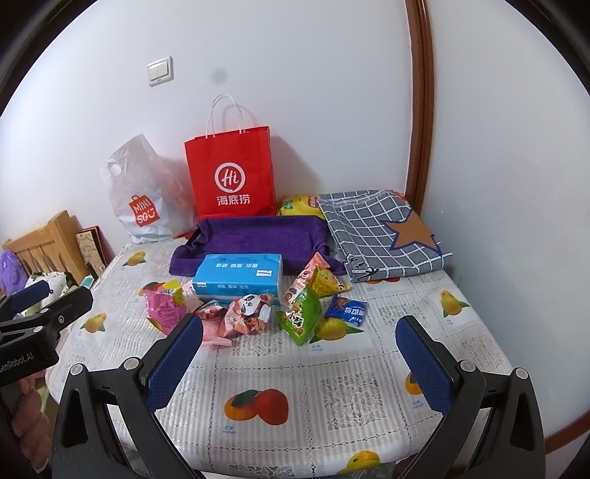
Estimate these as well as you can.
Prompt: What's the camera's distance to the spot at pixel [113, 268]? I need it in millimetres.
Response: ~487 millimetres

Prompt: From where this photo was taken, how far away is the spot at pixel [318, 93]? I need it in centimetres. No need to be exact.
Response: ~54 centimetres

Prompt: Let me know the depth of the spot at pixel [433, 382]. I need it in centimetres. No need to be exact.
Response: ~6 centimetres

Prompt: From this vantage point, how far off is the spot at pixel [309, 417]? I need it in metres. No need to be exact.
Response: ~0.23 metres

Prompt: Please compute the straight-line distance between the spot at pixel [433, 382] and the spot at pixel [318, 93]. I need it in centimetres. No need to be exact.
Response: ~69 centimetres

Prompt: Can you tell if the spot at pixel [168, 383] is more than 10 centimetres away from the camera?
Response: No

